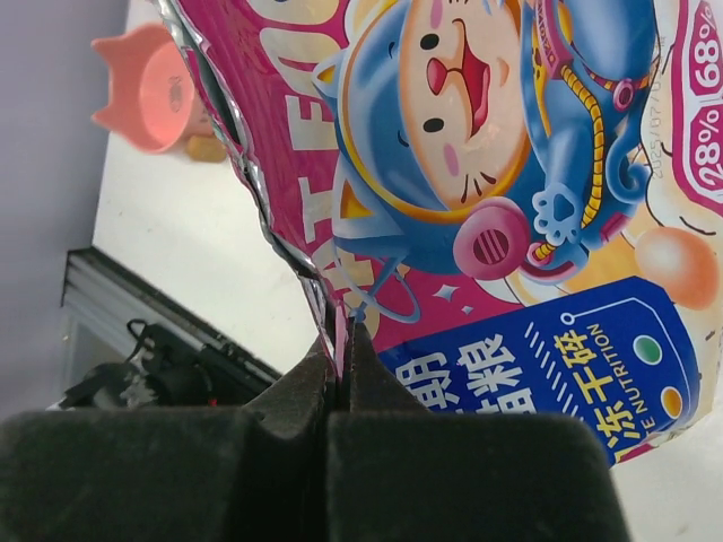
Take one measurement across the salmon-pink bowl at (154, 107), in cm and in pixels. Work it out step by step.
Actual size ≈ 12.2 cm
Opposite edges: (122, 35), (162, 151)
Apparent size = √((162 − 122)² + (151 − 35)²) = 123 px
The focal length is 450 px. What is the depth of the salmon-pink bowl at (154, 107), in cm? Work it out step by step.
Distance from the camera = focal length × actual size ÷ apparent size = 450 × 12.2 ÷ 123 = 44.6 cm
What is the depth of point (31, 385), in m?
0.678
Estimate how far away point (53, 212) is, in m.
0.598
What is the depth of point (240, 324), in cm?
50.2
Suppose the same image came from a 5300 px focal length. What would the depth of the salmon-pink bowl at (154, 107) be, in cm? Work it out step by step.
Distance from the camera = focal length × actual size ÷ apparent size = 5300 × 12.2 ÷ 123 = 525.7 cm
